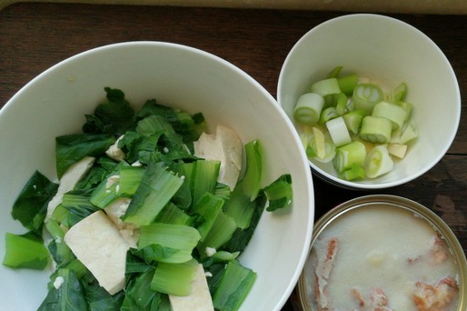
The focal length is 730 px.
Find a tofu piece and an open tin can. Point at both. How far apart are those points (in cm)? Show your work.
Tofu piece: at (100, 249), depth ≈ 39.8 cm
Open tin can: at (382, 284), depth ≈ 43.7 cm
Offset across the image ≈ 16.1 cm
Depth offset = 43.7 - 39.8 = 3.9 cm
Total distance = sqrt(offset across the image^2 + depth offset^2) = sqrt(16.1^2 + 3.9^2) = 16.6 cm
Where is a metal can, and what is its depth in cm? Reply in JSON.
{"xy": [312, 284], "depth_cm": 43.1}
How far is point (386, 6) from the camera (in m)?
0.485
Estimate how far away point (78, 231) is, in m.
0.397
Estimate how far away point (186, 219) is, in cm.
40.3
